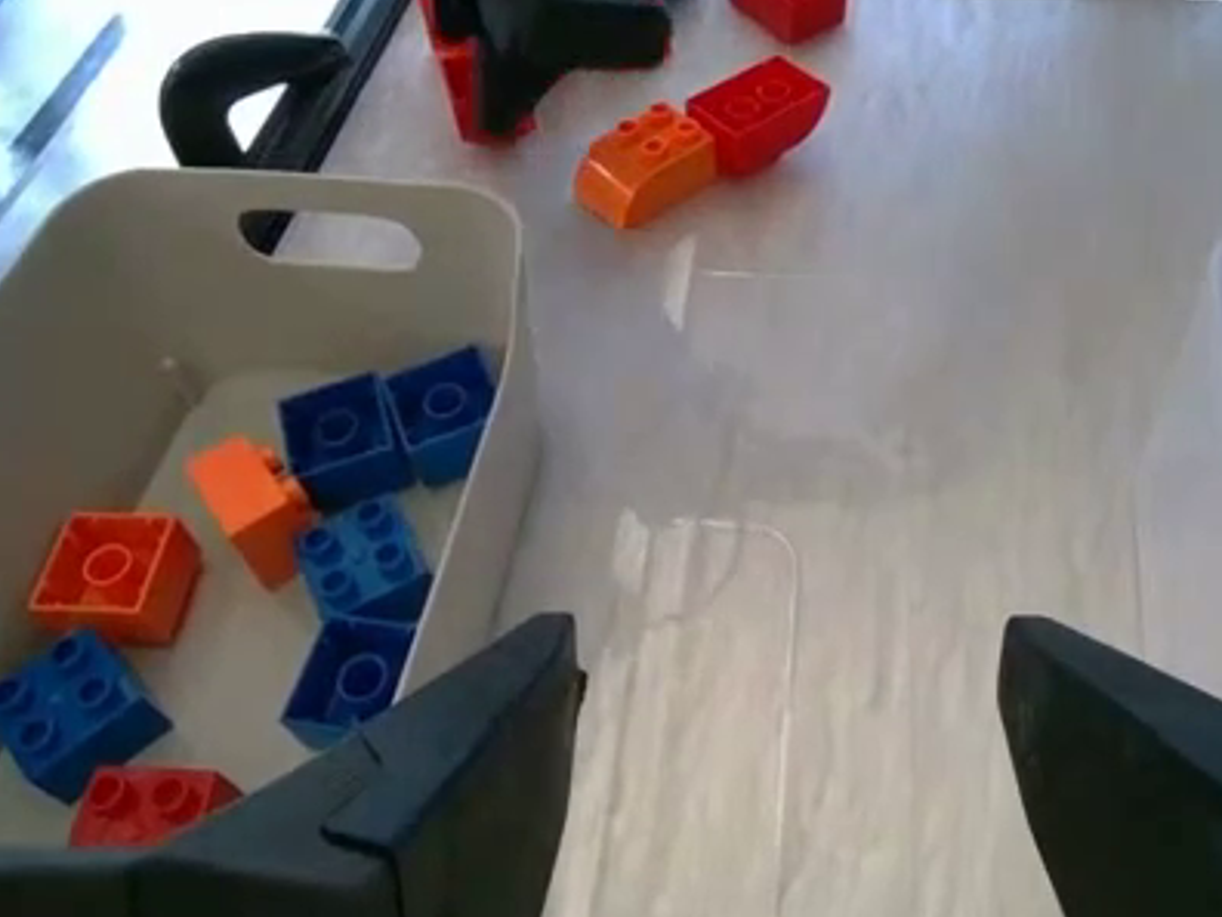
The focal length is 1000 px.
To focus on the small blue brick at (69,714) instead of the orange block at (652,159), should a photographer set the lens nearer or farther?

nearer

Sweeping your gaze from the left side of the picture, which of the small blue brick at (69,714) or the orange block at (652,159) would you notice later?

the orange block

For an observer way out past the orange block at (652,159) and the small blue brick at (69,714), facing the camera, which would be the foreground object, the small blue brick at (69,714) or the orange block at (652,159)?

the orange block

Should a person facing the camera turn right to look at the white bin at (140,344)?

yes

